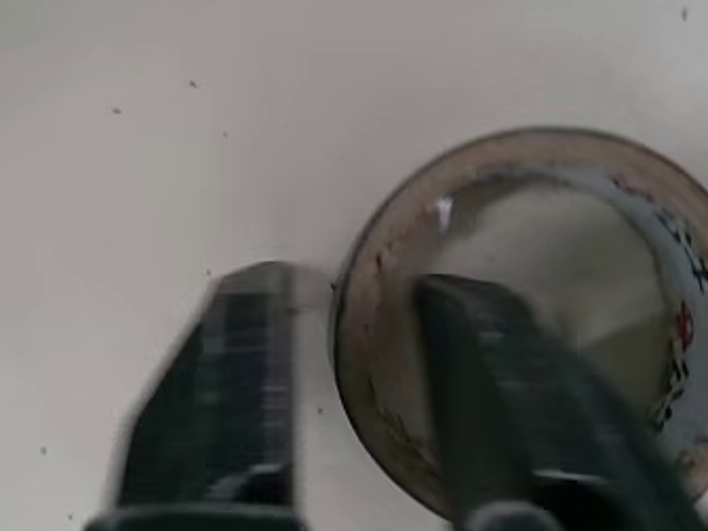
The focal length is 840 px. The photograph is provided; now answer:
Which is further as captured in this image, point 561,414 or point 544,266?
point 544,266

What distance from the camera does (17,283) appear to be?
0.11 meters

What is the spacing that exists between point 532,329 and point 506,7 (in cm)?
4.3

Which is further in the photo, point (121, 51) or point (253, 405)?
point (121, 51)

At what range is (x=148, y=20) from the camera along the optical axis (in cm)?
10.8

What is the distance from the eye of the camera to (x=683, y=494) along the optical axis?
7.1 cm

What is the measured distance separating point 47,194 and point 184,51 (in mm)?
27

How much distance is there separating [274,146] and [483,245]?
3.5 cm

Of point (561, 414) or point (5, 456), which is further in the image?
point (5, 456)

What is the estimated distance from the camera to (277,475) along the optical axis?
68 mm

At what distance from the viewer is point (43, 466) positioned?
11.0 centimetres

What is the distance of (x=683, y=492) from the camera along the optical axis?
7.1cm

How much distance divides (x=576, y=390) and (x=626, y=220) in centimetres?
4.7

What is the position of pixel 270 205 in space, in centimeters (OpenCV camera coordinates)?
(-1.1, -0.8, 10.6)

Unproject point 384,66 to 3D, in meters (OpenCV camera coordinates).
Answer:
(0.004, -0.026, 0.108)

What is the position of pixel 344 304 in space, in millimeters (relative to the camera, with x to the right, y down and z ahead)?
(-1, 5, 108)

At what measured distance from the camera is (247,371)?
0.08 m

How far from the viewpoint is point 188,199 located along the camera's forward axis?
108mm

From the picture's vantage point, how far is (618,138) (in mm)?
105
